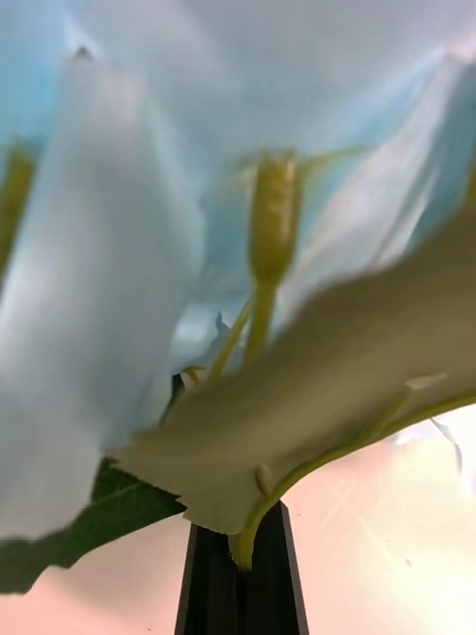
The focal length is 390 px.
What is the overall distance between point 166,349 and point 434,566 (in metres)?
0.11

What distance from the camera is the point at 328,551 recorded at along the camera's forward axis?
128 mm

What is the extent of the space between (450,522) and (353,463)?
0.04 meters

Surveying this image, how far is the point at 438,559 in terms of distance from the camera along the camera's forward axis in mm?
127

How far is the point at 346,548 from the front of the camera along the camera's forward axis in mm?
128

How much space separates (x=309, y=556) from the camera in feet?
0.42

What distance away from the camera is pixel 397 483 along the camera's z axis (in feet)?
0.42

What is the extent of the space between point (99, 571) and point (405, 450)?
109 mm

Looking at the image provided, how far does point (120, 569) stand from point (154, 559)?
0.47 inches

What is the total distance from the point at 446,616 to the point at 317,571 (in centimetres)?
4.4

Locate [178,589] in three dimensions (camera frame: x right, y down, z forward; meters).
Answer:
(-0.018, 0.090, 0.128)

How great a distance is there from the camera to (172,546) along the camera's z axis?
128mm

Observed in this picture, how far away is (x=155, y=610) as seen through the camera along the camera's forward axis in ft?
0.42

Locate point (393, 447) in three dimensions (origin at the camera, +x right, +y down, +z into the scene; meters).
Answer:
(0.053, 0.043, 0.128)

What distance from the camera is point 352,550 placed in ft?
0.42

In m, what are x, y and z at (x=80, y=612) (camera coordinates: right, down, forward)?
(-0.051, 0.098, 0.129)

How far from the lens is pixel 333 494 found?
5.03 inches
